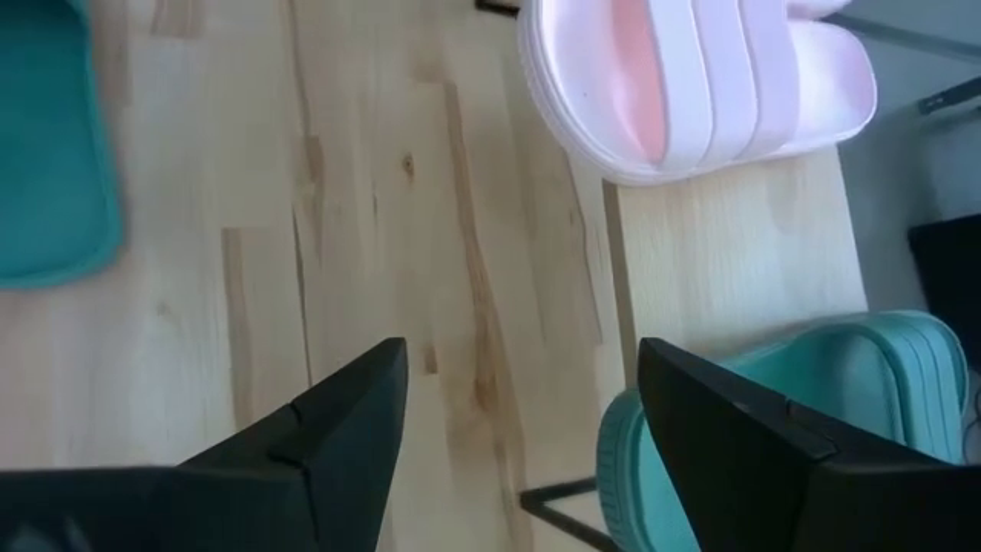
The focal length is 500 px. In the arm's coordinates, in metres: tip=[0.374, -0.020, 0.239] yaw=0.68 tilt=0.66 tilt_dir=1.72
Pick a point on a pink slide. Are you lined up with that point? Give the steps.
Pink slide: pixel (690, 86)
Spot straight below the gripper: (365, 369)
Error right in the image ≈ 0.105 m
Error up in the image ≈ 0.122 m
Image right, in the arm's axes = (cos(yaw), sin(yaw)) = (cos(0.68), sin(0.68)) = (0.778, 0.629)
Image up, in the arm's axes = (-sin(yaw), cos(yaw)) = (-0.629, 0.778)
Move = error right · image right + error up · image up = 0.105 · (0.778, 0.629) + 0.122 · (-0.629, 0.778) = (0.005, 0.161) m
New position = tip + move = (0.374, -0.020) + (0.005, 0.161) = (0.379, 0.141) m
Distance to move = √(0.005² + 0.161²) = 0.161 m
Lined up (within 0.02 m)? 0.161 ≥ 0.02, so no
